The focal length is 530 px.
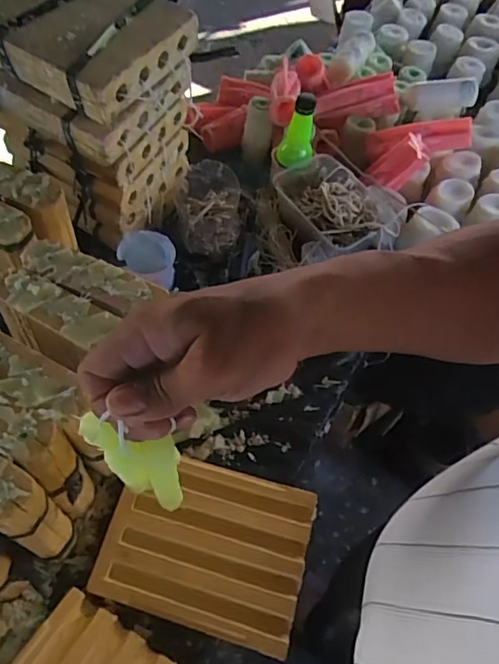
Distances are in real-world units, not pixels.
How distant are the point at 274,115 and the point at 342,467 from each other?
976mm

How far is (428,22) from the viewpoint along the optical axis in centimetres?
114.6

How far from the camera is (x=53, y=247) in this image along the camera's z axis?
0.54m

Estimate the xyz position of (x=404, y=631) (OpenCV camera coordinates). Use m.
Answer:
(0.080, 0.155, 0.283)

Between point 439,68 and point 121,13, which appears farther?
point 439,68

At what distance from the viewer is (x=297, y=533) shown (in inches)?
23.45

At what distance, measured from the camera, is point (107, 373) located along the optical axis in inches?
10.95

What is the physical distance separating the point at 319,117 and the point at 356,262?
69.9 cm

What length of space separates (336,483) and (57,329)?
1.12 metres

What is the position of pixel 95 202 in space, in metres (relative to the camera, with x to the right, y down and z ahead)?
(-0.222, -0.187, 0.751)

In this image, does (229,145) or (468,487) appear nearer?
(468,487)

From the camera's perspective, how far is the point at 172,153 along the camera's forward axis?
768 mm

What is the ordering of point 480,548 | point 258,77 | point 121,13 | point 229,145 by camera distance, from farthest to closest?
point 258,77 → point 229,145 → point 121,13 → point 480,548

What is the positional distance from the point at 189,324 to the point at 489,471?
0.591ft

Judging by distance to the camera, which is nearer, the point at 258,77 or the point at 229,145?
the point at 229,145

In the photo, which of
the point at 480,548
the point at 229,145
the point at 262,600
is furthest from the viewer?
the point at 229,145

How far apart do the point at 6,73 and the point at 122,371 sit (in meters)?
0.57

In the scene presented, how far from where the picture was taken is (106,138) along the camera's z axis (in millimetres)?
628

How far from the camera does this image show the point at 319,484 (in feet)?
4.74

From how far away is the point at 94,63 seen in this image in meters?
0.59

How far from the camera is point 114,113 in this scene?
0.62 metres

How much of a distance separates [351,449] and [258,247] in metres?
0.85

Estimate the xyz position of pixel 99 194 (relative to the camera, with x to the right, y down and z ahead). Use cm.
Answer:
(-21.0, -19.3, 73.0)
